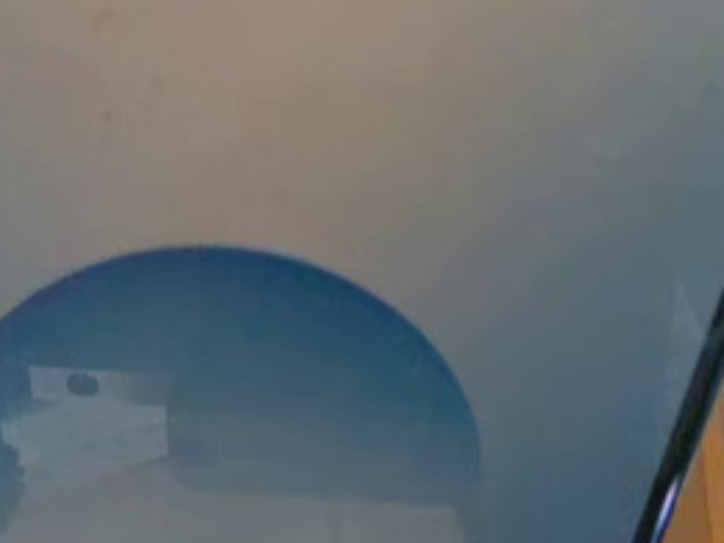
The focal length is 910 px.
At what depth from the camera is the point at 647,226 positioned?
65 mm

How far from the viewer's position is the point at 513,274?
0.214 ft

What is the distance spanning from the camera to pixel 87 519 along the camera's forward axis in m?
0.07

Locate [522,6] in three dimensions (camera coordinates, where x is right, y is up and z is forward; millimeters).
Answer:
(9, 16, 59)

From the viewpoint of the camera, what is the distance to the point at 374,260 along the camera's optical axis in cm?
6.4

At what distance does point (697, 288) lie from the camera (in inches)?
2.64

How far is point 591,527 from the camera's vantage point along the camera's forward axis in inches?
2.93

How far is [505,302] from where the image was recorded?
0.07m

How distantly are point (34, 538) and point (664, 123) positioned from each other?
0.184 feet

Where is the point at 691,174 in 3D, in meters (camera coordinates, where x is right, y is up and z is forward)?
(0.021, 0.006, 0.064)

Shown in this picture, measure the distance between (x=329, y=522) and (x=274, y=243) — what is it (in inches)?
0.96

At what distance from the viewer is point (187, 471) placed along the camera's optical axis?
6.9cm

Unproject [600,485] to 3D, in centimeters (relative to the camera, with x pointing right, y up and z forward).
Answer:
(1.8, -1.7, 7.3)

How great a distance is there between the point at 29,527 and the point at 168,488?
1.3cm

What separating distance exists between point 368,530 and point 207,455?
0.01 metres

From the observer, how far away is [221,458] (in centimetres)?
6.9

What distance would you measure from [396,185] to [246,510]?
2.9cm
